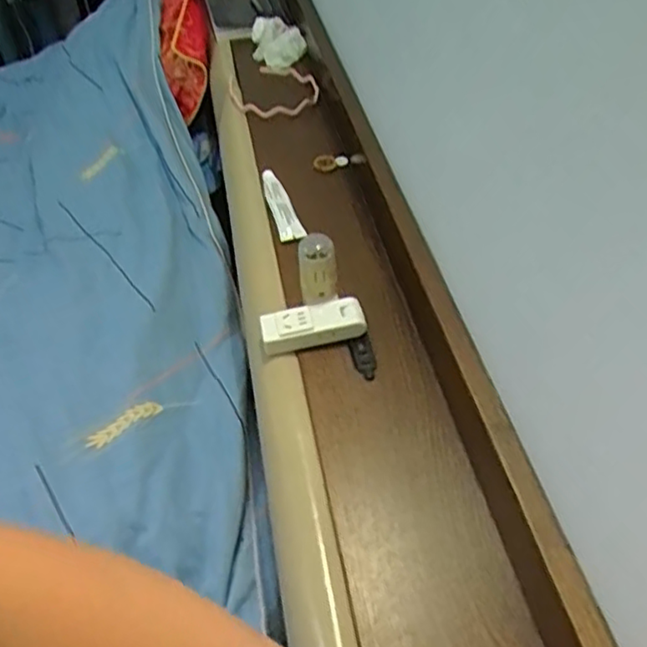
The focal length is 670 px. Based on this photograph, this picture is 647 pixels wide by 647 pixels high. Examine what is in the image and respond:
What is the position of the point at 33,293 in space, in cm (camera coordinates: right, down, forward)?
(-41.6, -4.3, 96.0)

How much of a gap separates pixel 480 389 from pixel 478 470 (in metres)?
0.07

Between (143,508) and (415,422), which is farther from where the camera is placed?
(143,508)

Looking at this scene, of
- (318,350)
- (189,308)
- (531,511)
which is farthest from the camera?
(189,308)

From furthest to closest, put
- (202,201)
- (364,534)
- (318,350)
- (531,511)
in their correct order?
(202,201) → (318,350) → (364,534) → (531,511)

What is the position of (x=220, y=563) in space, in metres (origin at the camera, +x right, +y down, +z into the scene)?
(-0.102, 0.237, 0.661)

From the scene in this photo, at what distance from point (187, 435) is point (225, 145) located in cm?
41.1

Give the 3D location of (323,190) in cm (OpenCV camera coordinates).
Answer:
(0.0, -15.7, 79.0)

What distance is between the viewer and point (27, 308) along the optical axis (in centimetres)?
95.8

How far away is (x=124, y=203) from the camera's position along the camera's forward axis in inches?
41.81

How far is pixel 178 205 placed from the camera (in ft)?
3.53

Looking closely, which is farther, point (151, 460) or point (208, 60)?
point (208, 60)

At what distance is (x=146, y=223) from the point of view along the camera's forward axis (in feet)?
3.37

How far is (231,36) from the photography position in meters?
1.14

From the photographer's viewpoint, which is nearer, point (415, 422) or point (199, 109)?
point (415, 422)

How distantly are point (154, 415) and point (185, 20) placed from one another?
2.415ft

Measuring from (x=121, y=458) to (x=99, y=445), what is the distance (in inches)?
1.42

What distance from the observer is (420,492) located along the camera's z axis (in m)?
0.50

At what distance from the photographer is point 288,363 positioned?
604mm

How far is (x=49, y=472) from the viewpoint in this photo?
2.326ft

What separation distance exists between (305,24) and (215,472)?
70.3cm

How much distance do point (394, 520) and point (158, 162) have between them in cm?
82.7

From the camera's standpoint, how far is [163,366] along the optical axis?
860mm
